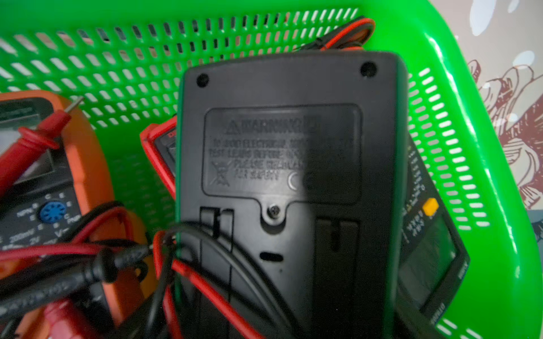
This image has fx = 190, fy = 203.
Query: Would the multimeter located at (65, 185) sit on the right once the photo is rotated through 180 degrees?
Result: yes
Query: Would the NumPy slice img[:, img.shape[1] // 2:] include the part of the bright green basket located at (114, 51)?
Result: no
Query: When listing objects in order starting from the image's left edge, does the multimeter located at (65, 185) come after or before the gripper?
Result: before
